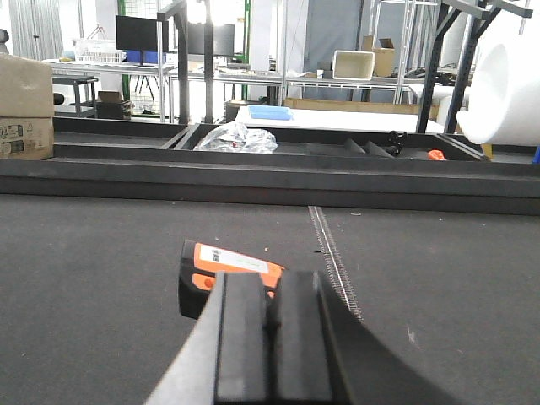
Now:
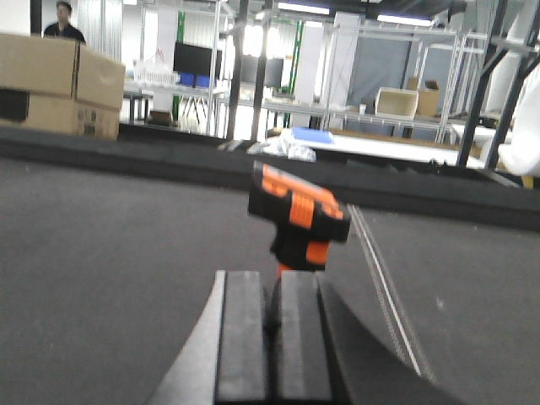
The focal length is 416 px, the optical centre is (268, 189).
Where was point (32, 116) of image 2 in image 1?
out of view
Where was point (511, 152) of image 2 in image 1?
[469, 120]
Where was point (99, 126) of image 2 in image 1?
[28, 140]
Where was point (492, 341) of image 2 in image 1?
[467, 381]
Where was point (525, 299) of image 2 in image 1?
[496, 312]
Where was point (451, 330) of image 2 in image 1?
[424, 372]
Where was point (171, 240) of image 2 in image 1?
[115, 290]
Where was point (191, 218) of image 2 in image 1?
[139, 252]
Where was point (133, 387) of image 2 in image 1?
out of view
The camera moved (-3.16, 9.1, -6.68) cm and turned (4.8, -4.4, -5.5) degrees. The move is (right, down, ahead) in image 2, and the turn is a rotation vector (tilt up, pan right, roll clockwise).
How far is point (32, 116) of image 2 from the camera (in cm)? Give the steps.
Match in image 1: out of view, so can't triangulate
Estimated depth: about 102.1 cm
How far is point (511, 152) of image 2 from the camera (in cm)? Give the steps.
Match in image 1: (469, 120)
Lens distortion: small
With the camera's turn undone = (469, 120) rotated by (-4.8, 4.4, 5.5) degrees = (512, 175)
Shift in y = 175 - 152 = 23 px
Pixels from centre = 175 - 189 = -14 px
Depth = (focal length * move down - pixels from centre * move ahead) / shift = (416 * 9.1 - (-14) * (-6.68)) / 23 = (3785.6 - 93.52) / 23 = 3692.08 / 23 = 160.5 cm
